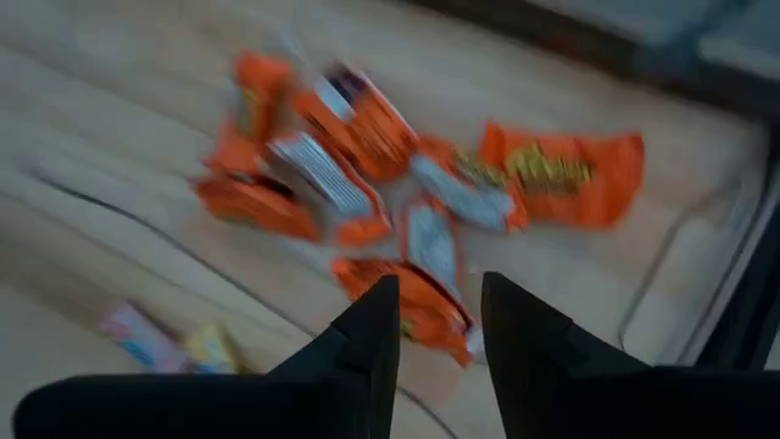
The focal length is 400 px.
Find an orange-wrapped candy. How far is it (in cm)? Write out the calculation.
Position in the image: (575, 172)
Edges: (507, 173), (642, 182)
Apparent span = √((642 - 507)² + (182 - 173)²) = 135 px
Physical span ≈ 6.7 cm
Distance from the camera = focal length · physical span / apparent span = 400 · 6.7 / 135 = 19.9 cm
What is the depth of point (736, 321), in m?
0.200
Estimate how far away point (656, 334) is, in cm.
21.2
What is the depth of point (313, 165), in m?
0.217
